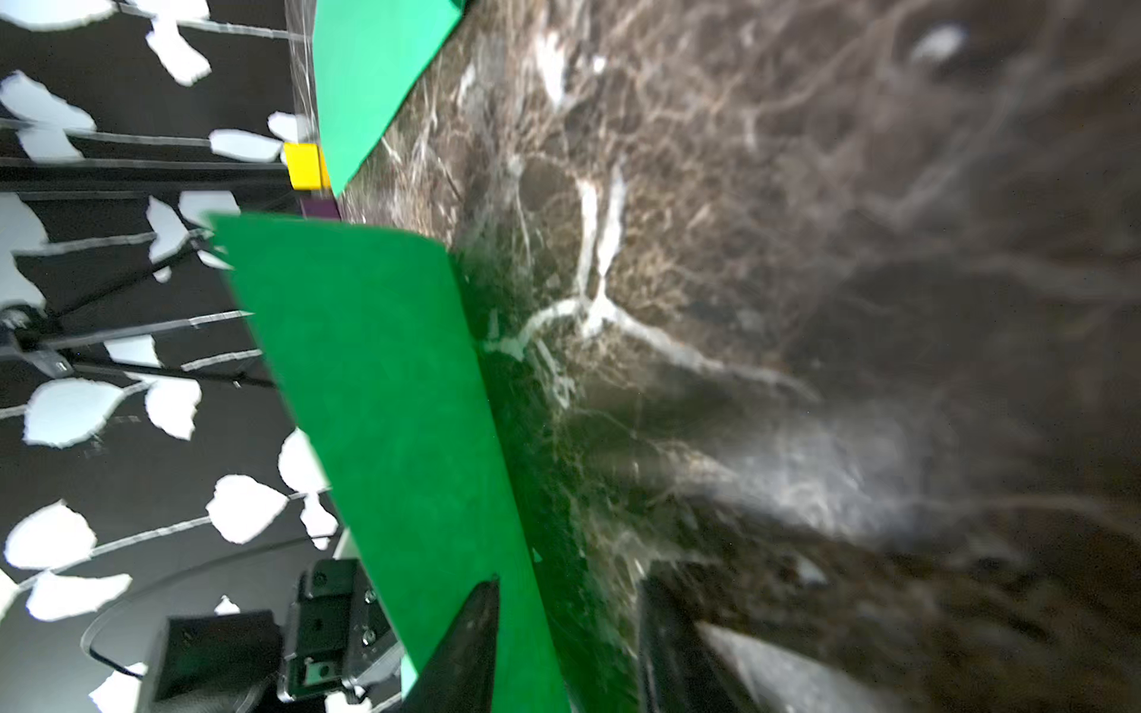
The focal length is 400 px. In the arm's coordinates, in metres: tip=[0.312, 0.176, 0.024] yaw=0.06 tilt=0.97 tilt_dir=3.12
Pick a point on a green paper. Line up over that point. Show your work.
Green paper: pixel (386, 320)
Spot straight below the gripper: (622, 558)
Gap right in the image ~ -0.065 m
Gap up in the image ~ 0.050 m
Image right, in the arm's axes = (cos(yaw), sin(yaw)) = (cos(0.06), sin(0.06)) = (0.998, 0.060)
Image up, in the arm's axes = (-sin(yaw), cos(yaw)) = (-0.060, 0.998)
Move = gap right * image right + gap up * image up = -0.065 * (0.998, 0.060) + 0.050 * (-0.060, 0.998) = (-0.068, 0.046) m
New position = tip + move = (0.312, 0.176) + (-0.068, 0.046) = (0.244, 0.222) m
Distance to move = sqrt((-0.068)**2 + 0.046**2) = 0.082 m
Lined up to begin with (within 0.02 m)? 0.082 >= 0.02, so no
